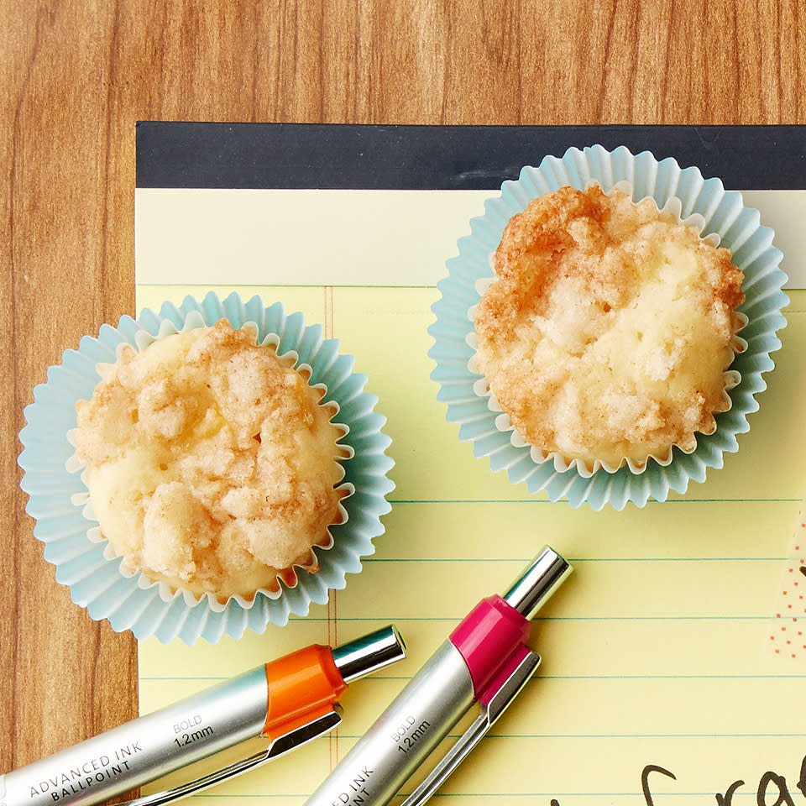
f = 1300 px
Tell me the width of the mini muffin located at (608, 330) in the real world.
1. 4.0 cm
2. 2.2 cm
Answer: 1. 4.0 cm
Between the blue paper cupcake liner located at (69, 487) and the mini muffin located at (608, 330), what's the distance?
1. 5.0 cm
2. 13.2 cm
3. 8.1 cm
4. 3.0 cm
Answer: 3. 8.1 cm
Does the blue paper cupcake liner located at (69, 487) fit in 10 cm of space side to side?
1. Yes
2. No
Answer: 1. Yes
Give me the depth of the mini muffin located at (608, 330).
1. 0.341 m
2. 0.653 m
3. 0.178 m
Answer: 3. 0.178 m
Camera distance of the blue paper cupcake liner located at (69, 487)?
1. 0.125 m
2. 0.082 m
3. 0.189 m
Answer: 3. 0.189 m
